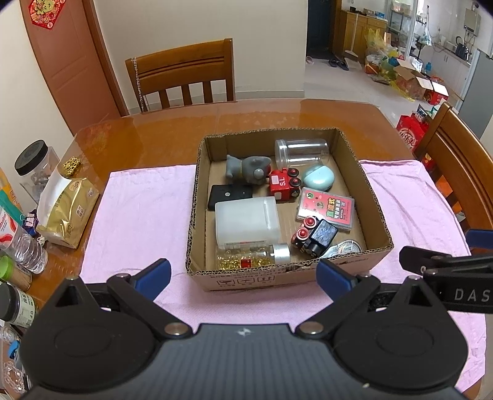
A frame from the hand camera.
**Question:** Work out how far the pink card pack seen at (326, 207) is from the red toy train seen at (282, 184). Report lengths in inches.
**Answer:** Approximately 3.0 in.

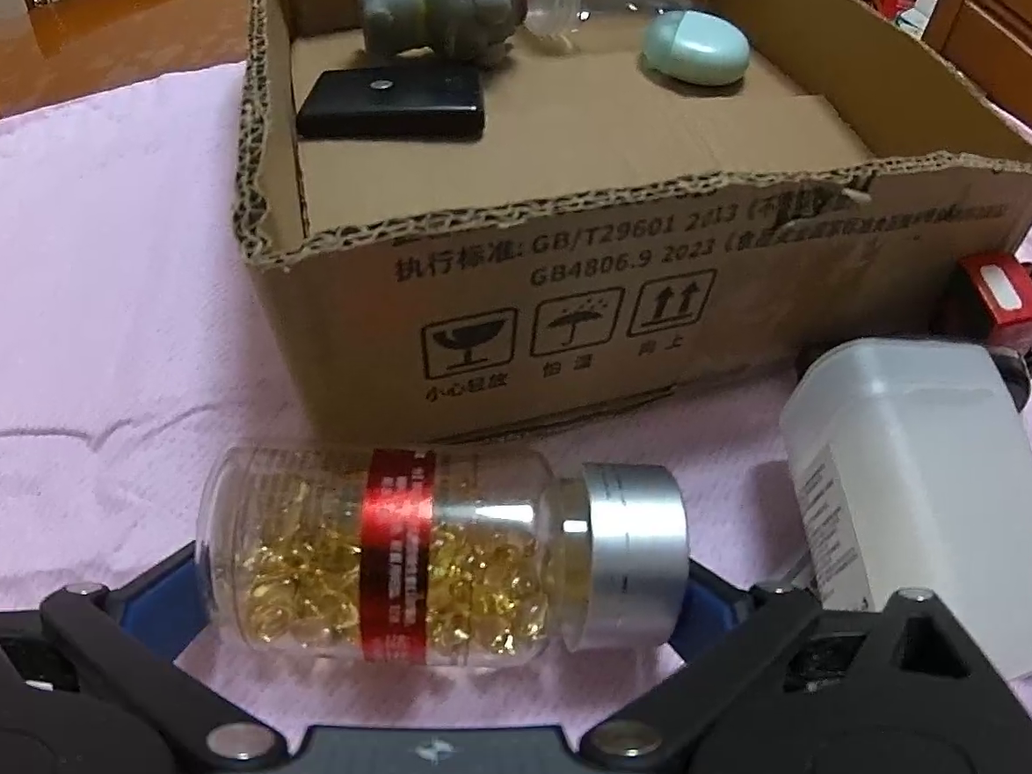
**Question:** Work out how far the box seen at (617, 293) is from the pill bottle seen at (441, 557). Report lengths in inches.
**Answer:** Approximately 2.6 in.

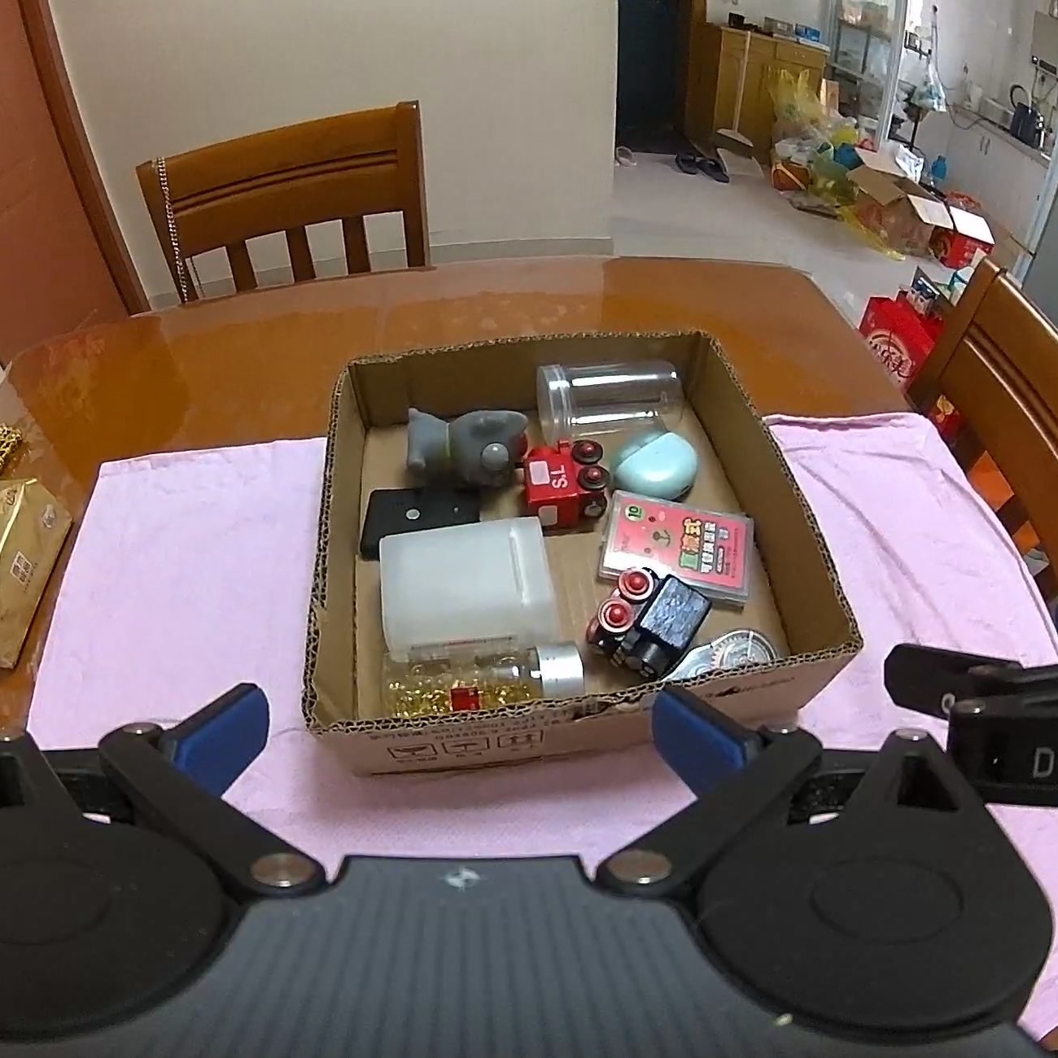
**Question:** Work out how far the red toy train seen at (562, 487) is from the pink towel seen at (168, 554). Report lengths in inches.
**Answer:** Approximately 10.4 in.

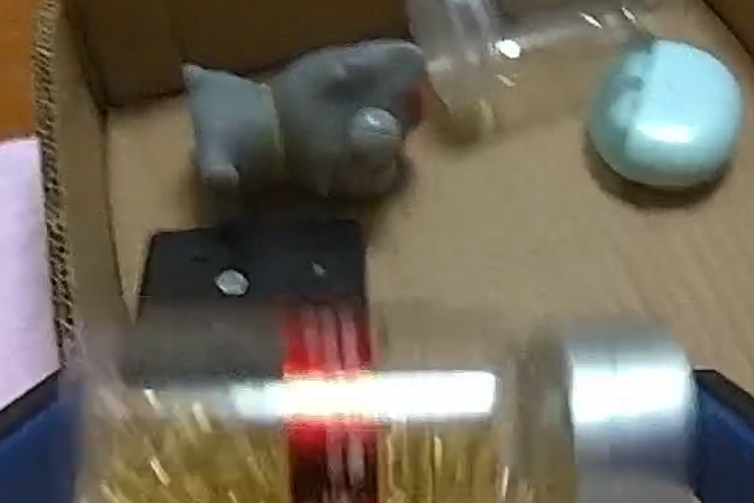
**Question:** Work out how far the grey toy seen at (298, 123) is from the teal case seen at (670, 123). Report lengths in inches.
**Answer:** Approximately 4.6 in.

